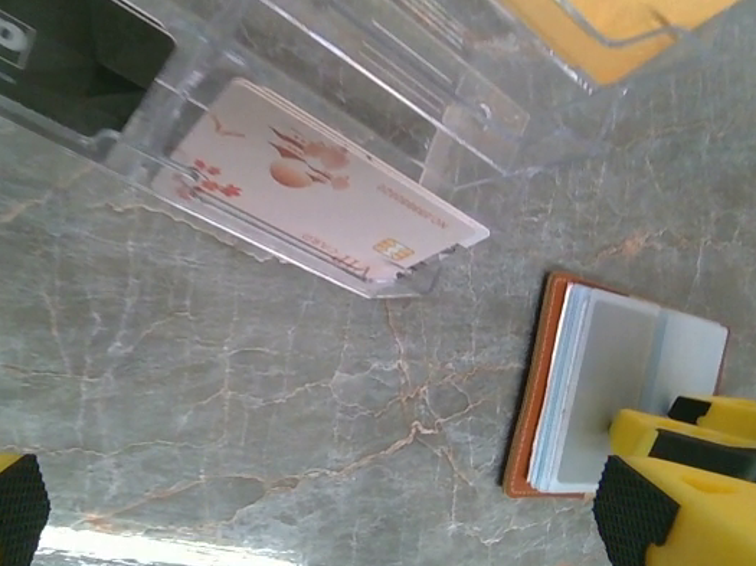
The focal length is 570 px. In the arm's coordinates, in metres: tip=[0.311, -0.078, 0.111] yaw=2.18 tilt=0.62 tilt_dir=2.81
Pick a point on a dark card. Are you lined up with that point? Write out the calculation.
Dark card: pixel (3, 26)
Where the gripper would land, going straight down: (165, 354)
Offset right in the image ≈ -0.041 m
Offset up in the image ≈ 0.087 m
Image right, in the arm's axes = (cos(yaw), sin(yaw)) = (cos(2.18), sin(2.18)) = (-0.572, 0.820)
Image up, in the arm's axes = (-sin(yaw), cos(yaw)) = (-0.820, -0.572)
Move = offset right * image right + offset up * image up = -0.041 * (-0.572, 0.820) + 0.087 * (-0.820, -0.572) = (-0.048, -0.083) m
Goal = tip + move = (0.311, -0.078) + (-0.048, -0.083) = (0.263, -0.161) m
Length of the move = sqrt((-0.048)^2 + (-0.083)^2) = 0.096 m
Lined up (within 0.02 m)? 0.096 >= 0.02, so no
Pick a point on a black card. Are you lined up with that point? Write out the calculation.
Black card: pixel (32, 48)
Where the gripper would land, going straight down: (165, 354)
Offset right in the image ≈ -0.036 m
Offset up in the image ≈ 0.083 m
Image right, in the arm's axes = (cos(yaw), sin(yaw)) = (cos(2.18), sin(2.18)) = (-0.572, 0.820)
Image up, in the arm's axes = (-sin(yaw), cos(yaw)) = (-0.820, -0.572)
Move = offset right * image right + offset up * image up = -0.036 * (-0.572, 0.820) + 0.083 * (-0.820, -0.572) = (-0.047, -0.077) m
Goal = tip + move = (0.311, -0.078) + (-0.047, -0.077) = (0.264, -0.155) m
Length of the move = sqrt((-0.047)^2 + (-0.077)^2) = 0.090 m
Lined up (within 0.02 m)? 0.090 >= 0.02, so no
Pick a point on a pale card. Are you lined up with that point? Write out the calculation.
Pale card: pixel (320, 193)
Where the gripper would land, going straight down: (165, 354)
Offset right in the image ≈ 0.040 m
Offset up in the image ≈ 0.050 m
Image right, in the arm's axes = (cos(yaw), sin(yaw)) = (cos(2.18), sin(2.18)) = (-0.572, 0.820)
Image up, in the arm's axes = (-sin(yaw), cos(yaw)) = (-0.820, -0.572)
Move = offset right * image right + offset up * image up = 0.040 * (-0.572, 0.820) + 0.050 * (-0.820, -0.572) = (-0.064, 0.004) m
Goal = tip + move = (0.311, -0.078) + (-0.064, 0.004) = (0.247, -0.074) m
Length of the move = sqrt((-0.064)^2 + 0.004^2) = 0.064 m
Lined up (within 0.02 m)? 0.064 >= 0.02, so no
